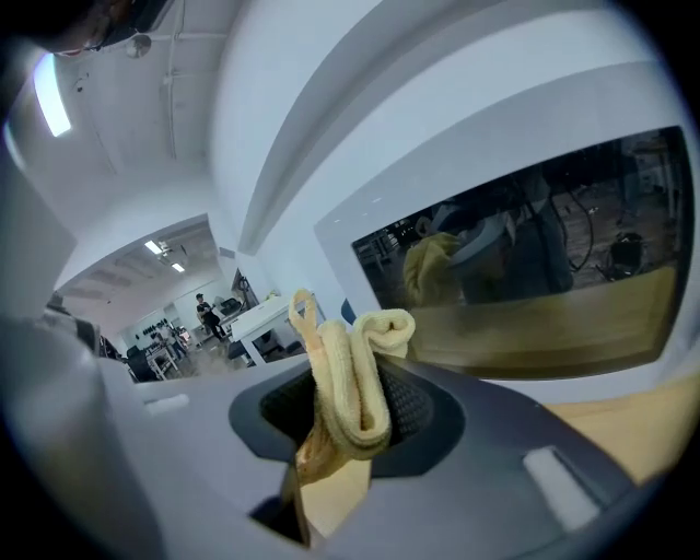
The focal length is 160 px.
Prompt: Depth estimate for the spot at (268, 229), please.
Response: approx. 131.7 cm

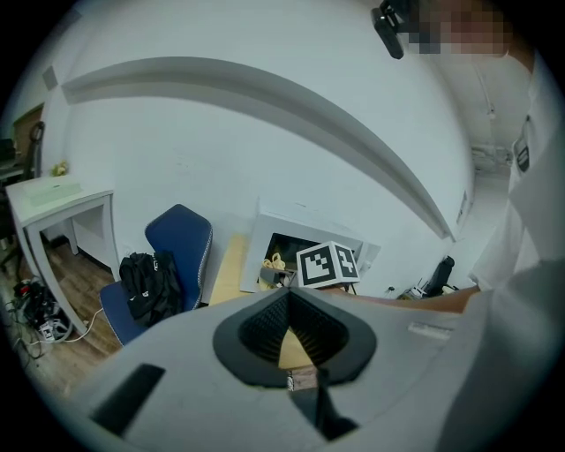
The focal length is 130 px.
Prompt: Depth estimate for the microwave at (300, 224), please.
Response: approx. 31.4 cm

